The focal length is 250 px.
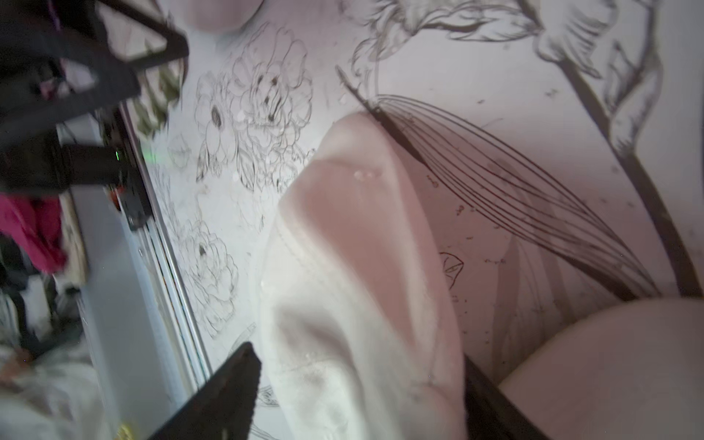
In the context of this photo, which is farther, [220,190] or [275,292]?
[220,190]

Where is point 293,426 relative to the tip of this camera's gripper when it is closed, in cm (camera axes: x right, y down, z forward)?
(-2.5, 4.0, 1.8)

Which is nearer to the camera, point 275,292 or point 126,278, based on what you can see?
point 275,292

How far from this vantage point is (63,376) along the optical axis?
0.701 metres

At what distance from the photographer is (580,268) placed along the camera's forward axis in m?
0.124

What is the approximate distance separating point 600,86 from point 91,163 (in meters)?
0.539

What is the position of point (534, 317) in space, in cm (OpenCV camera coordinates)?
(10.3, 5.2, 13.6)

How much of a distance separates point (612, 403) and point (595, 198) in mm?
88

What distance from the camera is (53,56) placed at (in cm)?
10.1

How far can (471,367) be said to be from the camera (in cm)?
7.8

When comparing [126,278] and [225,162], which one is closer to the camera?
[225,162]

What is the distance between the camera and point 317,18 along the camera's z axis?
0.620ft

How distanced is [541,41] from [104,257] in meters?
0.725

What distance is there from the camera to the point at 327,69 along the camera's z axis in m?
0.189

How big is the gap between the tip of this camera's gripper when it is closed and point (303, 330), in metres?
0.020

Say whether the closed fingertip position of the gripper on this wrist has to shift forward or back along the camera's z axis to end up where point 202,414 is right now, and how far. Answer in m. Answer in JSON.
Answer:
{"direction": "back", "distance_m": 0.032}

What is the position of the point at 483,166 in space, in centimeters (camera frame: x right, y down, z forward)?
(7.9, -2.6, 14.1)

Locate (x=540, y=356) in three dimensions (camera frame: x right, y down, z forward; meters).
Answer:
(0.097, 0.066, 0.124)

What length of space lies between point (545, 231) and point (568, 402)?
0.078 meters

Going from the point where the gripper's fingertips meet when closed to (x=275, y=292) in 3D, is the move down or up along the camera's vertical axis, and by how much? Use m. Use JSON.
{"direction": "up", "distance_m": 0.023}

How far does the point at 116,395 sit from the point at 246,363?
2.499 ft

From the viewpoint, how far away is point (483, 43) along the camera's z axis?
135mm

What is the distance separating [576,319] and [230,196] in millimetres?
290

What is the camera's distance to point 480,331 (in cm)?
15.0

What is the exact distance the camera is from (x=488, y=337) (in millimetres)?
149

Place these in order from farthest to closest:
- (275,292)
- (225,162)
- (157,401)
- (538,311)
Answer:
(157,401) > (225,162) > (538,311) > (275,292)

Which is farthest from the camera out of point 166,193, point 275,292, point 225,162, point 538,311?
point 166,193
